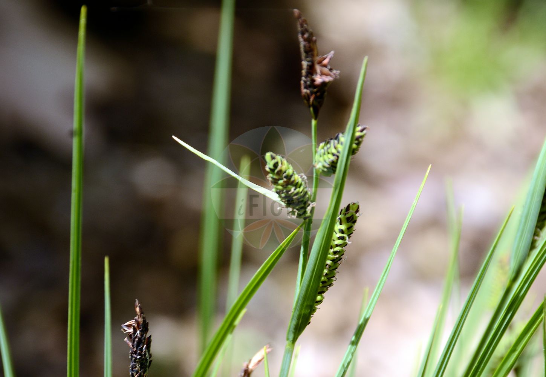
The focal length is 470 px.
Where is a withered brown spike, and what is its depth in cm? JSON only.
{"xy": [313, 68], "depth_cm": 7.8}
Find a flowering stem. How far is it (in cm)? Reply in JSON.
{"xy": [308, 221], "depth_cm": 8.2}
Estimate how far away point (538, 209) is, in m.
0.080
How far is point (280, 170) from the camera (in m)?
0.075
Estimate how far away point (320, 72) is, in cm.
7.8
